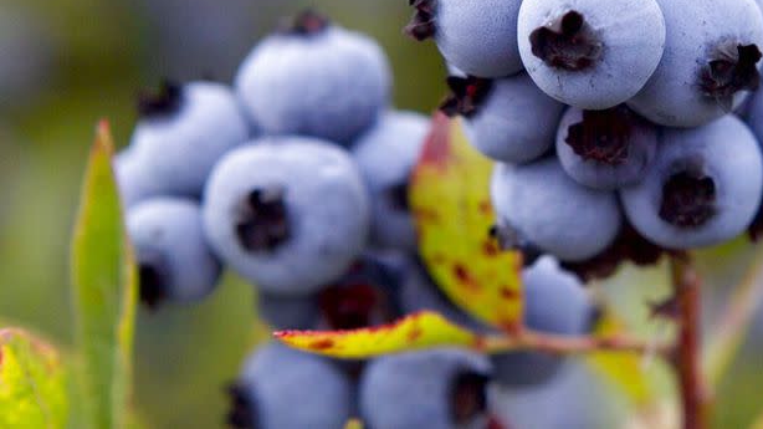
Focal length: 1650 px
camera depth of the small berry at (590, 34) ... 0.085 metres
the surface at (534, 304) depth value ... 0.117 metres
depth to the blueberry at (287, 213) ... 0.107 metres
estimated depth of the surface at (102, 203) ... 0.105 metres
